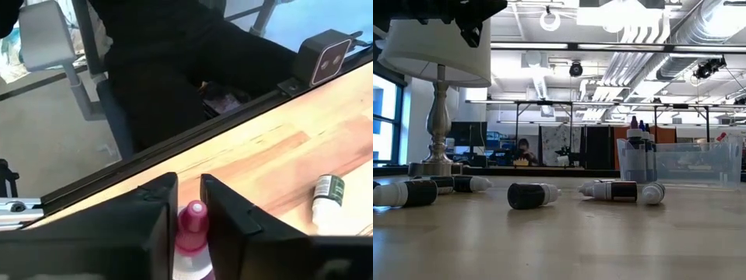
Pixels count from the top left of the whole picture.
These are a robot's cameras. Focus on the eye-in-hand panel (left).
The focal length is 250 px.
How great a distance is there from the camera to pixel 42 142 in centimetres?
120.9

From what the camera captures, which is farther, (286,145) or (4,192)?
(4,192)

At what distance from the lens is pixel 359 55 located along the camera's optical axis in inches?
13.38

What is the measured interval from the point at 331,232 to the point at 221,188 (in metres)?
0.151

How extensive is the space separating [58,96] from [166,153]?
1418 mm

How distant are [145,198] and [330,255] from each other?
0.173 ft

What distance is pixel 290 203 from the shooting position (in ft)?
0.687

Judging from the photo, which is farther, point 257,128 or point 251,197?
point 257,128

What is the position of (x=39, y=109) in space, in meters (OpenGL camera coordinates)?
(-0.825, 0.173, -1.355)

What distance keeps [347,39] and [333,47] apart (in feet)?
0.071

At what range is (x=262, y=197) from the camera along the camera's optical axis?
213 millimetres

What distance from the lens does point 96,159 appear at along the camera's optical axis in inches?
44.31

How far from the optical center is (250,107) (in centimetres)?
28.0

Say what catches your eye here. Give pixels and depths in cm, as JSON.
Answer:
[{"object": "pink bottle", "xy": [191, 226], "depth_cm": 8.7}, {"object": "green bottle", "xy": [328, 194], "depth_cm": 19.8}]

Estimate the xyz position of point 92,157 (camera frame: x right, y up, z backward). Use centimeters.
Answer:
(-43.2, -8.0, -113.3)

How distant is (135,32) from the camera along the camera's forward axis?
22.59 inches

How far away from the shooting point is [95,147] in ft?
3.840
